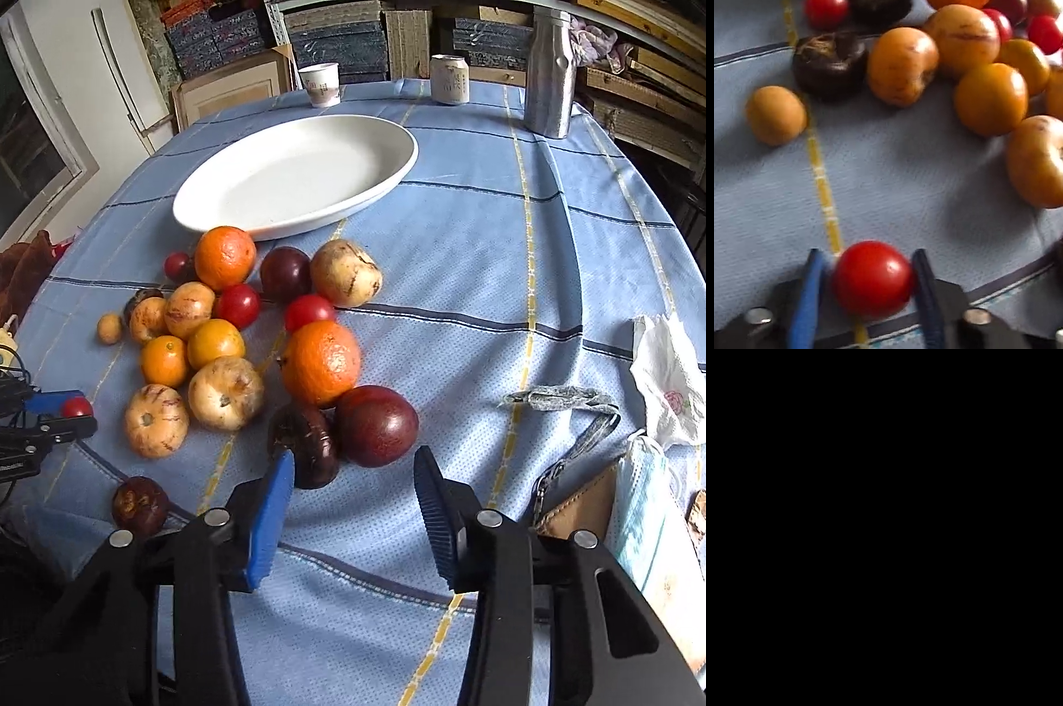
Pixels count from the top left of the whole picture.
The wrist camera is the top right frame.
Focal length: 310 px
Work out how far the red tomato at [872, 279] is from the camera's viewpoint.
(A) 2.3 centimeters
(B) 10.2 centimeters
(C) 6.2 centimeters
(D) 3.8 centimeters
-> (B)
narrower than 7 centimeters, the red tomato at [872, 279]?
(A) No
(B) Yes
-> (B)
